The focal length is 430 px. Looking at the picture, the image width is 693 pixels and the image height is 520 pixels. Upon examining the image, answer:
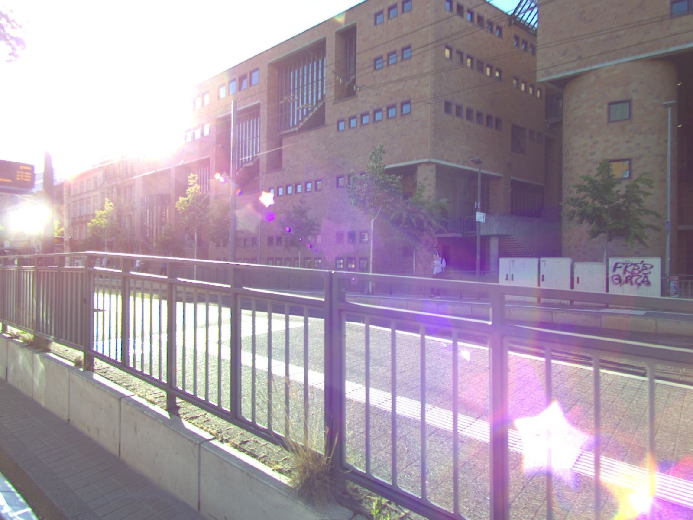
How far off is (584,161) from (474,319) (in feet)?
67.1

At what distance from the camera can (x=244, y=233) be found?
138 ft

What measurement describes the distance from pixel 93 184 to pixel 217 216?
34.8 meters

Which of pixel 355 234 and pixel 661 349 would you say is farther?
pixel 355 234

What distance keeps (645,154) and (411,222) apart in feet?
44.2

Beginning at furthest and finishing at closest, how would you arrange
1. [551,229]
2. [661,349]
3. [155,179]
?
[155,179], [551,229], [661,349]

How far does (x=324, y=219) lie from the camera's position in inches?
1399

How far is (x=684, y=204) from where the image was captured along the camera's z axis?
95.4 feet

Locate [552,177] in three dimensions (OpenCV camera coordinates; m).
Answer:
(18.71, -7.27, 40.24)

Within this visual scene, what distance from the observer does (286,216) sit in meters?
32.2

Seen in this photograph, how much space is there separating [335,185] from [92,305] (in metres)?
31.8

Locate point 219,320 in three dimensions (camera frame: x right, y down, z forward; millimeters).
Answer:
(-1879, 863, 6326)

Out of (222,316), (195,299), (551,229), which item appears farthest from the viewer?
(551,229)

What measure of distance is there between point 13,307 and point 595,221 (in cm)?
2326

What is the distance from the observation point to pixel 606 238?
69.4 ft

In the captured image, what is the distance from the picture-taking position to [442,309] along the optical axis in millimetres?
12296

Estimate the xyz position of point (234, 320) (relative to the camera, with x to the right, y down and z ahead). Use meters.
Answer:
(-1.66, 0.86, 6.35)

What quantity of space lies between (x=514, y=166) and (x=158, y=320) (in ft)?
114

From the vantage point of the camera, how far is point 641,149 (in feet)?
82.5

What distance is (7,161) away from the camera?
10.3 meters

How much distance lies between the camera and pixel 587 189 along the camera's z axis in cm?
2158

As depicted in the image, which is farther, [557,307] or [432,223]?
[432,223]

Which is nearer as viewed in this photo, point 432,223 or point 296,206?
point 432,223
